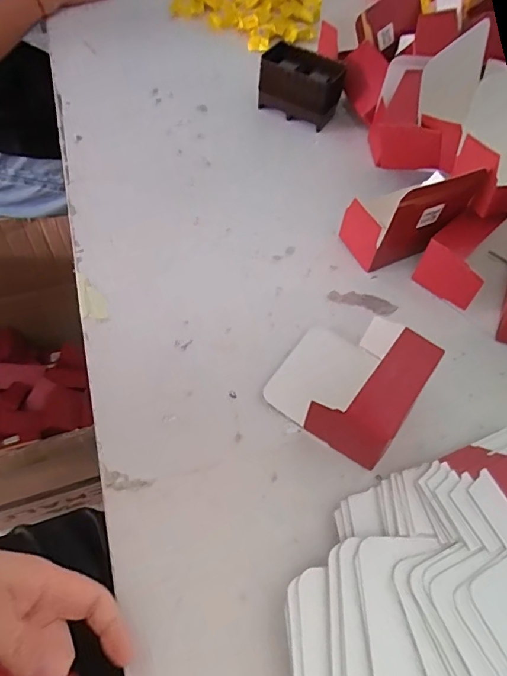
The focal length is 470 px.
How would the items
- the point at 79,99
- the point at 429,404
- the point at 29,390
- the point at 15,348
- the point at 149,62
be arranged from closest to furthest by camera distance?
the point at 429,404 < the point at 79,99 < the point at 149,62 < the point at 29,390 < the point at 15,348

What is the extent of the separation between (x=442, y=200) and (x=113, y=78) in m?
0.482

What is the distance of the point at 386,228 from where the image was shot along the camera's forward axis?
417mm

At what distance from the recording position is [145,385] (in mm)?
390

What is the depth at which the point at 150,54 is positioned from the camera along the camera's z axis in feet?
2.262

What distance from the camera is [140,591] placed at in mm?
307

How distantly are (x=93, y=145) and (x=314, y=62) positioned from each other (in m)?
0.286

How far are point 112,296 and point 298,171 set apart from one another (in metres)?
0.266

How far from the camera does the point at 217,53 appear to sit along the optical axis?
679mm

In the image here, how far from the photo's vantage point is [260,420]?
37.7cm

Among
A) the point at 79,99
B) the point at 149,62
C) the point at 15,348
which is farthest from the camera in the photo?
the point at 15,348

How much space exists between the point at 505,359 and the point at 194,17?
65.8 centimetres

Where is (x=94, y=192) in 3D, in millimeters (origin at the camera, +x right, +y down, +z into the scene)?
(-175, -160, 515)

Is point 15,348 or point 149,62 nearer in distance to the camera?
point 149,62

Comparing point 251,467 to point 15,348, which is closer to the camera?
point 251,467

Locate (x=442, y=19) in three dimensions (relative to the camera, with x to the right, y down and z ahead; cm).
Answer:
(21.6, -36.5, 53.7)

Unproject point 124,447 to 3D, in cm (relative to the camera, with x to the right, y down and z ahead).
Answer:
(-9.9, 8.3, 35.7)

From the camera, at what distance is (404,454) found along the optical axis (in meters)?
0.369

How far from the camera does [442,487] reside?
1.112ft

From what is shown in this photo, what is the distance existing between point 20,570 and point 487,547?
0.968 ft

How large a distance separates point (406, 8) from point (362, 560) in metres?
0.660

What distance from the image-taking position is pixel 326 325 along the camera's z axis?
42.9 centimetres
